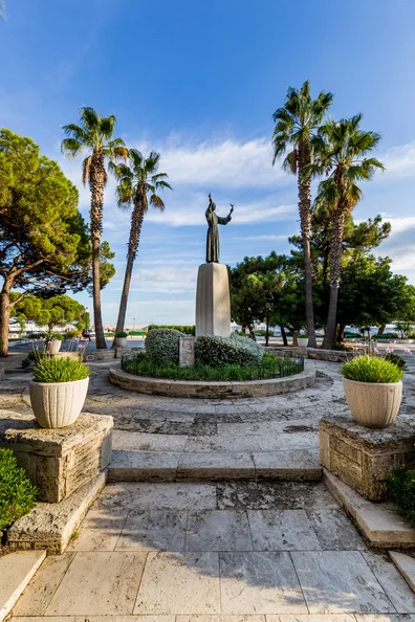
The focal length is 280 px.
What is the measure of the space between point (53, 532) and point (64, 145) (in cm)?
1969

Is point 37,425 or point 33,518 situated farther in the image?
point 37,425

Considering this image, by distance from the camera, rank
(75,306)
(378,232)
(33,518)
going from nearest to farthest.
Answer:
(33,518)
(378,232)
(75,306)

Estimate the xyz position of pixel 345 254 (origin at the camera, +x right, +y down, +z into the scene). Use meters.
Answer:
(10.80, -4.38, 22.13)

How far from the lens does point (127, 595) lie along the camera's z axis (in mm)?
1965

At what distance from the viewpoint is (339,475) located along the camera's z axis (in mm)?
3278

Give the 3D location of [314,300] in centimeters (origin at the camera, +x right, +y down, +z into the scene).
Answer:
(775, -79, 2037)

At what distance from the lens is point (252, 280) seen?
23.6 meters

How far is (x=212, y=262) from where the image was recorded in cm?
1186

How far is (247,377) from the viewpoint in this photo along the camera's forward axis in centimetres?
799

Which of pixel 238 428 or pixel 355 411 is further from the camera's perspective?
pixel 238 428

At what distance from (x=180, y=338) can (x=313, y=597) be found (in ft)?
25.5

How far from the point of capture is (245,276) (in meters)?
25.3

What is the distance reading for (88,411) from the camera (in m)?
5.99

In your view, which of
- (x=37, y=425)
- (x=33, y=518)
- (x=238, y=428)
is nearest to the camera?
(x=33, y=518)

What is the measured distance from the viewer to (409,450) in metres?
2.89

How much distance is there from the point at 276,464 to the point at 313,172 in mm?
17026

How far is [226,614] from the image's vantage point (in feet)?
6.02

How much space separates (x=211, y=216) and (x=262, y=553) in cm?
1141

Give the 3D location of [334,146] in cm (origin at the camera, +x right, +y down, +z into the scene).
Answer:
(703, -910, 1559)

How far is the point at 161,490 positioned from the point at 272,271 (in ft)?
78.5

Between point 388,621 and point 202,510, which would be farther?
point 202,510

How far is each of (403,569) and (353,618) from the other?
2.13 ft
